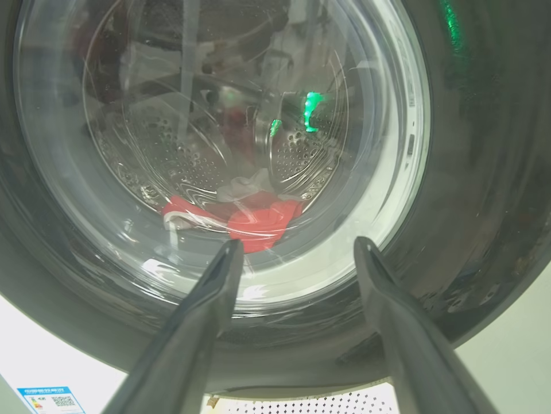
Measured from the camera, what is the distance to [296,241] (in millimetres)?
330

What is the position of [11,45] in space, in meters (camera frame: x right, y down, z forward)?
(-0.196, -0.120, 0.215)

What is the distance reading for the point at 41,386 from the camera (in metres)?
0.374

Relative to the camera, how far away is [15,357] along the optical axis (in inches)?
13.63

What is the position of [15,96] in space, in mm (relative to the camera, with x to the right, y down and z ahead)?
(-207, -88, 233)

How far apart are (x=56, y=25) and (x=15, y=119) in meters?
0.081

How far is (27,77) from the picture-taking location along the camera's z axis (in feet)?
0.770

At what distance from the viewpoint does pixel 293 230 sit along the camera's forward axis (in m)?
0.340

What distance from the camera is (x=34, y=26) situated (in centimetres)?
21.8

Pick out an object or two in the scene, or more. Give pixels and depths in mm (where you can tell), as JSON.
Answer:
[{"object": "steel drum", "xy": [184, 167]}, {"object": "clothes", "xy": [256, 221], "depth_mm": 356}]

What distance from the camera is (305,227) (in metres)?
0.333

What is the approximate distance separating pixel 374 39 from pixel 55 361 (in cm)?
51.7

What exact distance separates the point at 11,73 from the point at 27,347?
0.314 meters

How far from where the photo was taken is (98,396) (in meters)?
0.393
